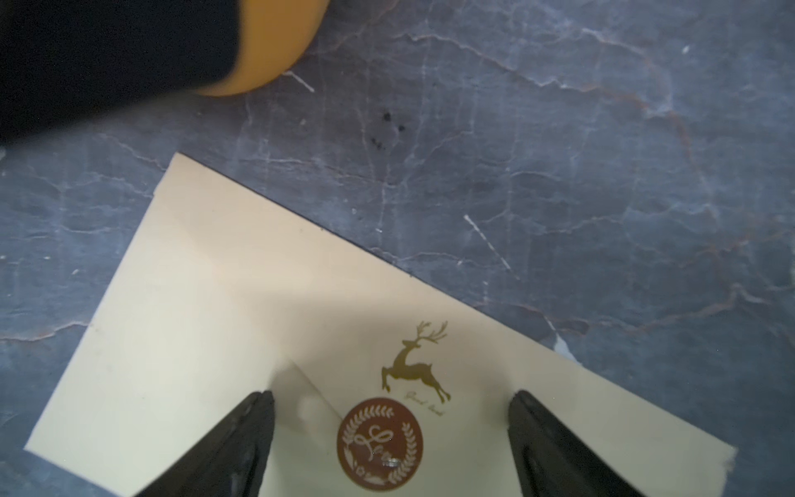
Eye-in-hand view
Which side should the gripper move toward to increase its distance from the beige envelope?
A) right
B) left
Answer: A
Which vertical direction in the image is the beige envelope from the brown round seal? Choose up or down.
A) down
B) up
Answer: B
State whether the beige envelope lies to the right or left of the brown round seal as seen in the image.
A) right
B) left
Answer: B
